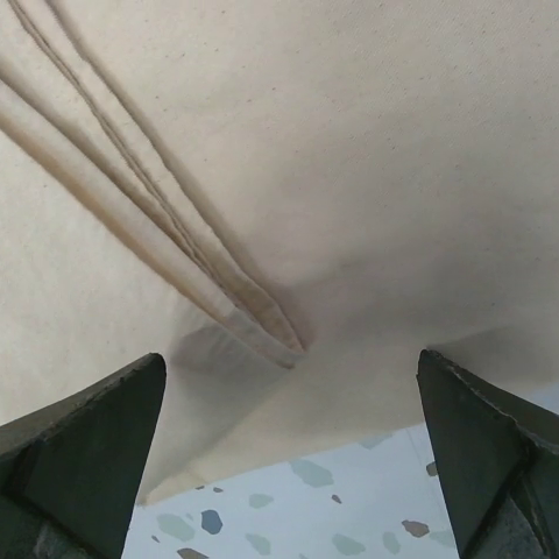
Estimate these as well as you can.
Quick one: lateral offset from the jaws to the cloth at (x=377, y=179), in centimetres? right 2.9 cm
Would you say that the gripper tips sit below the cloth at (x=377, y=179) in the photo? yes
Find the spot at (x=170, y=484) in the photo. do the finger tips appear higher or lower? higher
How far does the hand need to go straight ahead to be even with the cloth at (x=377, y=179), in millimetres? 45 mm
